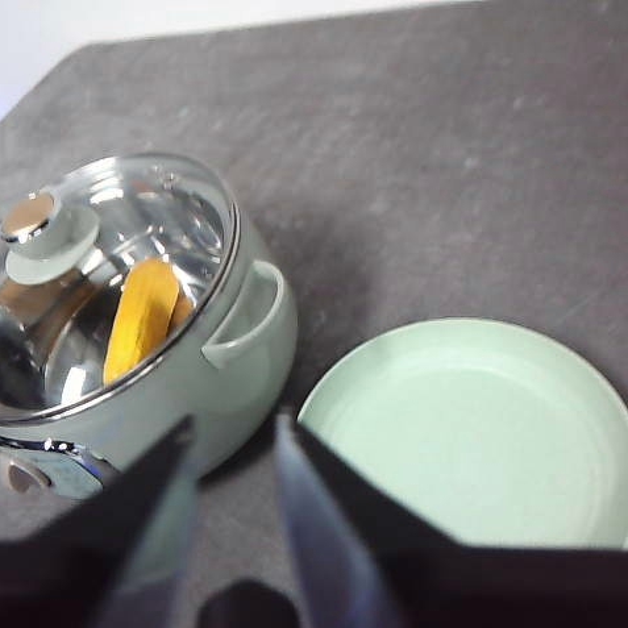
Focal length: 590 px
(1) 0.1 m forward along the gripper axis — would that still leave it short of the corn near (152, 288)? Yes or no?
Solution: yes
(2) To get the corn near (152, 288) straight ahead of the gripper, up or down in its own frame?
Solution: down
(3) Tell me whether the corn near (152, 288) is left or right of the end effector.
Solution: left
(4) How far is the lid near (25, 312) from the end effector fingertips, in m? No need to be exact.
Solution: 0.40
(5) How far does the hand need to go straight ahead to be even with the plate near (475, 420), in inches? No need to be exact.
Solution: 8
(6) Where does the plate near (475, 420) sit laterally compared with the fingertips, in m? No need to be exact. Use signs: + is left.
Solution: -0.15
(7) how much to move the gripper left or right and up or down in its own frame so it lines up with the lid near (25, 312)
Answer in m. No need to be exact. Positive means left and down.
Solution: (0.18, 0.10)
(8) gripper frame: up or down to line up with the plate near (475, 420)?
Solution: down
